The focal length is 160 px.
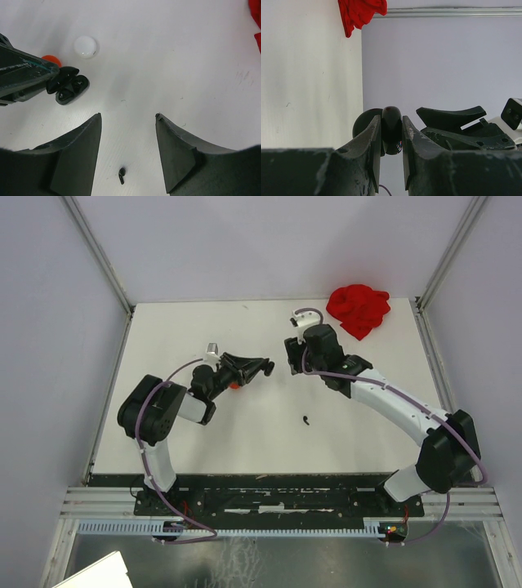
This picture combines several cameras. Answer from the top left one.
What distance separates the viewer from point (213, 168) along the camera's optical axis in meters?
0.052

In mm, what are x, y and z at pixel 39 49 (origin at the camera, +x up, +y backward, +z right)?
(109, -350, -201)

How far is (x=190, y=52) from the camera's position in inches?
13.79

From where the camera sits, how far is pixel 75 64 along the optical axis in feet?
1.139

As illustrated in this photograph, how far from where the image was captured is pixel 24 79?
17.6 centimetres

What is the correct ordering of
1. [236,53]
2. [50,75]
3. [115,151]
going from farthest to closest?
[236,53]
[115,151]
[50,75]

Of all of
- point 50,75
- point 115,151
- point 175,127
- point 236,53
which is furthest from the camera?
point 236,53

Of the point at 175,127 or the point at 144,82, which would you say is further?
the point at 144,82

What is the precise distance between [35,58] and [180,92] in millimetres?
271

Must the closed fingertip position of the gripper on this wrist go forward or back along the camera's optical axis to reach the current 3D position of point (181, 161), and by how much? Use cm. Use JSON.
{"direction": "back", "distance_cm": 7.2}

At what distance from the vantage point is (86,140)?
96 millimetres

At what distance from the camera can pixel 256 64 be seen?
13.69 inches

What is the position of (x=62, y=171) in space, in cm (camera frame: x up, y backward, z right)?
(-2.9, -6.3, -2.7)

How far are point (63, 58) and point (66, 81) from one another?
18.2 cm

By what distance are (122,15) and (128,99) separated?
0.192 metres

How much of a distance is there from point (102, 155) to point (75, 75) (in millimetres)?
194

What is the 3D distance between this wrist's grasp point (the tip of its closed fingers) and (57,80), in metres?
0.100

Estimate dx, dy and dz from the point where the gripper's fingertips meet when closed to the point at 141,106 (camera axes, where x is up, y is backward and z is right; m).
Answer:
(0.001, -0.188, 0.026)

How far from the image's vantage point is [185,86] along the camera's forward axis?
0.342 meters

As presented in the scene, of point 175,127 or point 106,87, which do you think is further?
point 106,87

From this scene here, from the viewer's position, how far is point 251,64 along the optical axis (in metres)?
0.348

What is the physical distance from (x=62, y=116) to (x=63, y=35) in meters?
0.181

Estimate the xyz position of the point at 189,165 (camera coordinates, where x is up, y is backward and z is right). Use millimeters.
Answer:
(-28, -67, 25)

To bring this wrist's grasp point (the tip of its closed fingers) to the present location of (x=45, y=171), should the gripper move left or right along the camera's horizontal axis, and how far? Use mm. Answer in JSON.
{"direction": "left", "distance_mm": 27}

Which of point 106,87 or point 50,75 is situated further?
point 106,87

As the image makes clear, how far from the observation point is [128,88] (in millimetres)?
341

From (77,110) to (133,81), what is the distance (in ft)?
0.440
